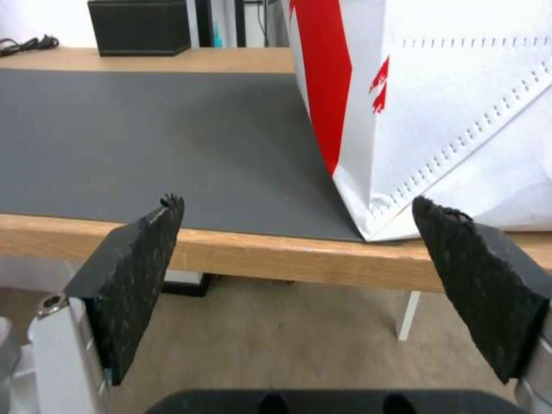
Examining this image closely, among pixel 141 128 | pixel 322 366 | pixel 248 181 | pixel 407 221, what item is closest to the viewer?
pixel 407 221

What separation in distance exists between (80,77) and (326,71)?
1.920ft

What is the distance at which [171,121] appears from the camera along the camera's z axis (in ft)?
1.325

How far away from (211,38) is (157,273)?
0.996 metres

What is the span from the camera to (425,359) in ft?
3.390

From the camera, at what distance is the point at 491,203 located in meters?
0.201

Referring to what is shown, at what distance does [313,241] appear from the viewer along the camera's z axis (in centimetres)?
22.8

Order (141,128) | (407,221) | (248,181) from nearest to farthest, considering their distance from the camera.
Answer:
(407,221), (248,181), (141,128)

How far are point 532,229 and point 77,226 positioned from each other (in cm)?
37.6

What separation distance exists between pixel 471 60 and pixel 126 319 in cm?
20.7

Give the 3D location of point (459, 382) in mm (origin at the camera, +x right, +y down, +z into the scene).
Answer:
(637, 456, 974)

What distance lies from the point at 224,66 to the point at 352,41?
49.5 cm

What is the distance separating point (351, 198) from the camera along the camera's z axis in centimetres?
21.9

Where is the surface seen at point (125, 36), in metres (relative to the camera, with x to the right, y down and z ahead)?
(-0.380, -0.324, 0.704)

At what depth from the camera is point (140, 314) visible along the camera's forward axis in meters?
0.093

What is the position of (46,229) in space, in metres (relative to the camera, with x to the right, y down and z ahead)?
(-0.210, 0.015, 0.256)

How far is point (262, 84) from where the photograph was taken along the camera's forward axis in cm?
52.0

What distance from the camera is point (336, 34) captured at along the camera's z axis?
189 mm

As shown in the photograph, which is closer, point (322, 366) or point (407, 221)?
point (407, 221)

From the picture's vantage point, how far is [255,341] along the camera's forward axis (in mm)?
1087

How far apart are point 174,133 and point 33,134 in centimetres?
19.8

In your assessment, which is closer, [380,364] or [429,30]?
[429,30]
